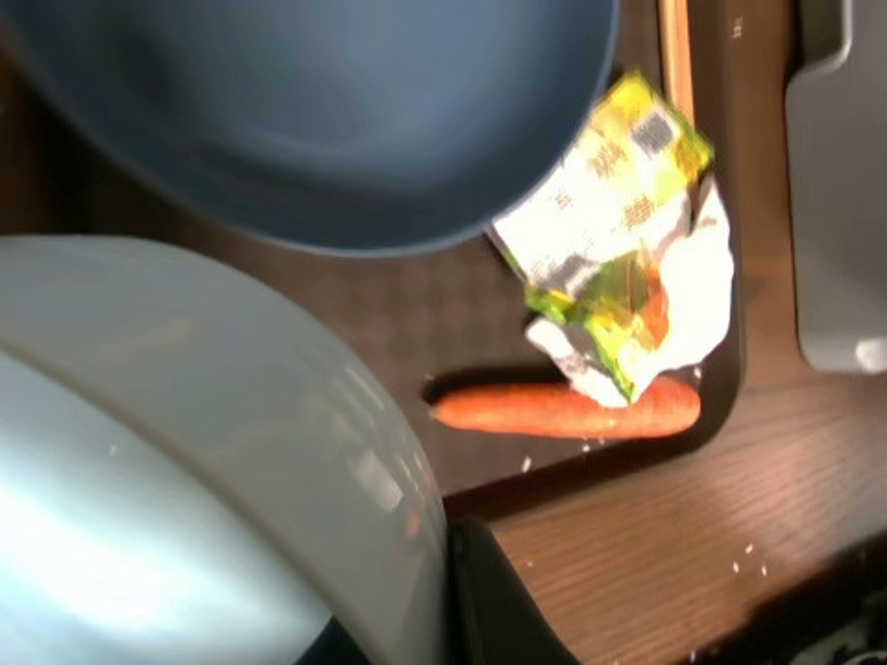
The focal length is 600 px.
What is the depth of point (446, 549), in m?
0.09
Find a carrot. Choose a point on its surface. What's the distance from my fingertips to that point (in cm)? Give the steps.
Where the fingertips would meet: at (431, 545), depth: about 9.5 cm
Carrot: at (540, 409), depth: about 24.9 cm
Forward = object depth - fingertip depth = 24.9 - 9.5 = 15.4 cm
Right of the fingertips: about 4.4 cm
Down from the fingertips: about -0.2 cm
Total distance = sqrt(forward^2 + right^2 + down^2) = sqrt(15.4^2 + 4.4^2 + (-0.2)^2) = 16.0 cm
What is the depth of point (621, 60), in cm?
28.1
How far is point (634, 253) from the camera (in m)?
0.26
